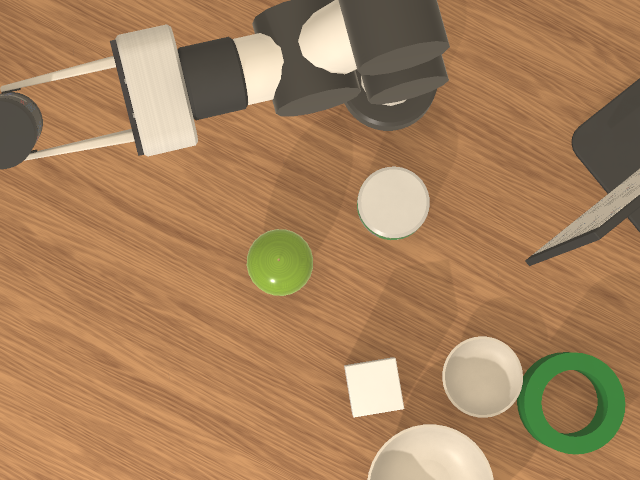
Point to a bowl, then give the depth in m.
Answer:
(482, 377), 1.303 m

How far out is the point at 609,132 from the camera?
1.324 m

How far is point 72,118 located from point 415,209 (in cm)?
43.1

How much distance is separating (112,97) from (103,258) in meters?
0.197

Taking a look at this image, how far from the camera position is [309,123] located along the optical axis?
4.384 ft

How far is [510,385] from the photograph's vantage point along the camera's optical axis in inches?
50.98

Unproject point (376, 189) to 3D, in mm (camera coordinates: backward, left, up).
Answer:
(-1293, -66, 59)

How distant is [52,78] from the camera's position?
1065 mm

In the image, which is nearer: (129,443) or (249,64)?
(249,64)

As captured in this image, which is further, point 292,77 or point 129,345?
point 129,345

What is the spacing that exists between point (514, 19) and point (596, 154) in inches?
7.64

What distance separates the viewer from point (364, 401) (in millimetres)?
1246

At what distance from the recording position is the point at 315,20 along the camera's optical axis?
1061 mm

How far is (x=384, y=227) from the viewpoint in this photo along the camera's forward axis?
1.289 m

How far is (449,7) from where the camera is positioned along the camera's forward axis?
1350 millimetres

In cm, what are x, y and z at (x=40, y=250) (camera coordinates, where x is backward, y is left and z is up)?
(-132.2, 33.6, -1.3)

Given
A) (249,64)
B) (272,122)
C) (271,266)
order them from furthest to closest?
(272,122) → (271,266) → (249,64)

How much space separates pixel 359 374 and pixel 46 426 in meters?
0.379
